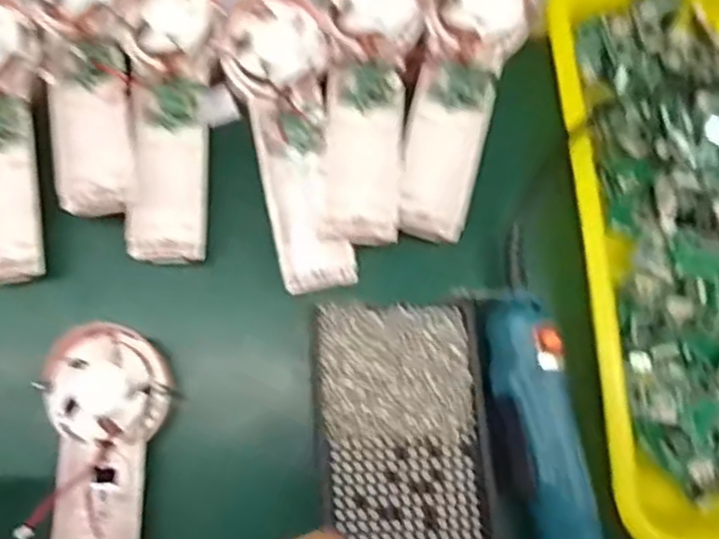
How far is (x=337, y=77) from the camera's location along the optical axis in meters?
0.419

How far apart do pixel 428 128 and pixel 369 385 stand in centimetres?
15.3

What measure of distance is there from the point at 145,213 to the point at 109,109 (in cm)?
6.6

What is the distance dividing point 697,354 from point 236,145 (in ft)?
0.955

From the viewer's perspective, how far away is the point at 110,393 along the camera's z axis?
0.362 meters

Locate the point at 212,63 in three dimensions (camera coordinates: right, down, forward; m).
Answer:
(-0.089, -0.125, 0.418)

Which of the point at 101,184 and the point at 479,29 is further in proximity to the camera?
the point at 479,29

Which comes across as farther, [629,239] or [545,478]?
[629,239]

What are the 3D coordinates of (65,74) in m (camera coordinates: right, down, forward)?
(-0.174, -0.115, 0.398)

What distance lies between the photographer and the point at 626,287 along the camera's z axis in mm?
436

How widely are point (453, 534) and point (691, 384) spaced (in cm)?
14.9

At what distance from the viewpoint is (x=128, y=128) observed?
1.312 ft

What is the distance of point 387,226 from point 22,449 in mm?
274

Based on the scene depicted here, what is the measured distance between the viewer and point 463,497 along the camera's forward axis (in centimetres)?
40.6

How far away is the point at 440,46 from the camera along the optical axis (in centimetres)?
43.9

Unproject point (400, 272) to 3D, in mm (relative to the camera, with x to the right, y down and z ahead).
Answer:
(24, 0, 455)

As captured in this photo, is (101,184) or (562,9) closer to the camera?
(101,184)

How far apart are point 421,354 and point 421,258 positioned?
70 millimetres

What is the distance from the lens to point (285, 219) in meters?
0.420

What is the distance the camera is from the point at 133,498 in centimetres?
37.2

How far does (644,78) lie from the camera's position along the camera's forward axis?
45.1cm
